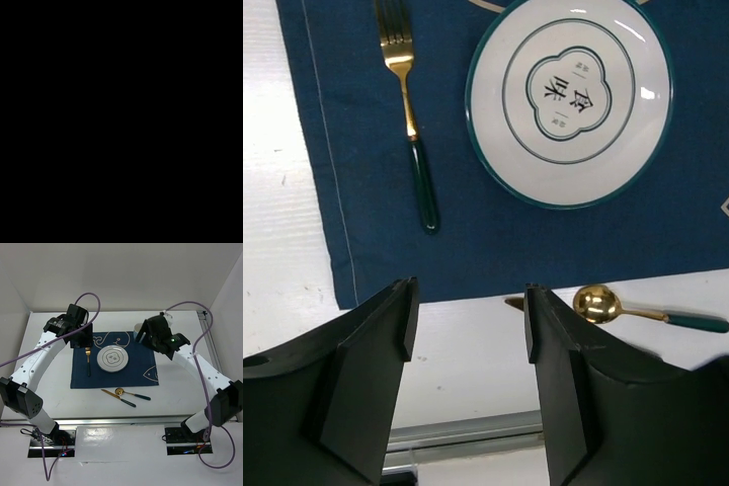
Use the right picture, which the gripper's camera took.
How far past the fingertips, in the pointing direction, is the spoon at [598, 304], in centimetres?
Approximately 13.1 centimetres.
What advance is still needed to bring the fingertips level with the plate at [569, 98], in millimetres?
Approximately 233 millimetres.
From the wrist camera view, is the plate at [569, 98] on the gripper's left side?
No.
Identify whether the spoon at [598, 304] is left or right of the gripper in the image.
Right.
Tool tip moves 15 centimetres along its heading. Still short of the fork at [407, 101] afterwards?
Yes.
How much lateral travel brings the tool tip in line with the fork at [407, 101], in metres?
Left 0.060 metres.
